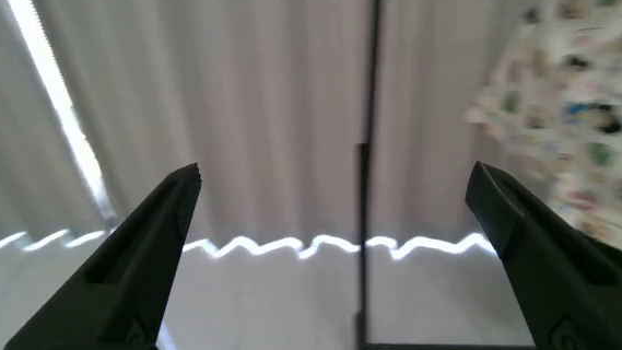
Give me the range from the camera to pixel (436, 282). Close to 1.289 m.
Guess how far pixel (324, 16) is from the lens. About 1.105 m from the camera.
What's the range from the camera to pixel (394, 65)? 1.167 m from the camera.
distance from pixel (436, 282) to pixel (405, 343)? roughly 0.298 m
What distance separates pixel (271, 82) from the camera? Estimated at 1.220 m.
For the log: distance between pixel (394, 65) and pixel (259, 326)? About 0.973 m, straight-line.
